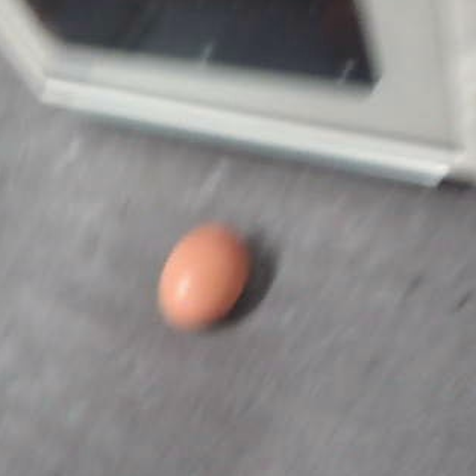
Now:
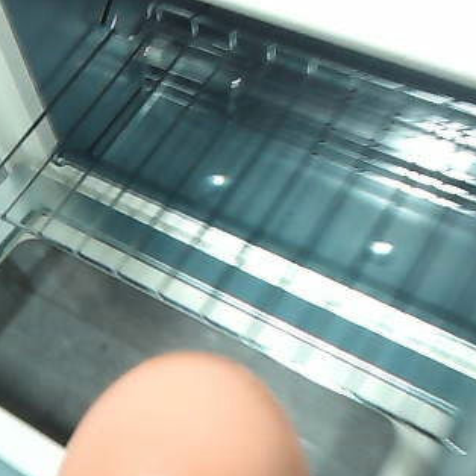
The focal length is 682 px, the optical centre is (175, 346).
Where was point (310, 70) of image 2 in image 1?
out of view
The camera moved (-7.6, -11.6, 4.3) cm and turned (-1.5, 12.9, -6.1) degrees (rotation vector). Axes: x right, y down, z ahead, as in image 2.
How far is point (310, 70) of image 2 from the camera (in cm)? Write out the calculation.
In image 1: out of view, so can't triangulate
Depth ≈ 40.2 cm
